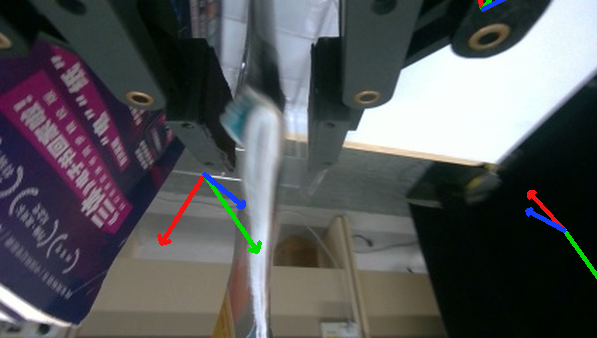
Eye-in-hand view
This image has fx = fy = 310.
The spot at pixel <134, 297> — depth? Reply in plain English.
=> Roughly 1207 mm from the viewpoint.
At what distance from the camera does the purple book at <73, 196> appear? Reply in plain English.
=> The camera is 161 mm from the purple book at <73, 196>.
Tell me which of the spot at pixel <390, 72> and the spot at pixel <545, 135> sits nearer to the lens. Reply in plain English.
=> Looks like the spot at pixel <390, 72>.
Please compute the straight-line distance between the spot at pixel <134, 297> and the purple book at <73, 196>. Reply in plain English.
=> ~1276 mm
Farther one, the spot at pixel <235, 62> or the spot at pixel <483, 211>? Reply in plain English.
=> Farther: the spot at pixel <483, 211>
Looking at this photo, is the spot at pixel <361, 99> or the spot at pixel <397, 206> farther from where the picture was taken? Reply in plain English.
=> The spot at pixel <397, 206> lies farther out.
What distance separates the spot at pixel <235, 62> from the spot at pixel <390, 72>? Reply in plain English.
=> The distance is about 304 mm.
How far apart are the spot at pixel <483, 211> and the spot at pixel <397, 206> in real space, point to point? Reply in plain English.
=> Approximately 406 mm.
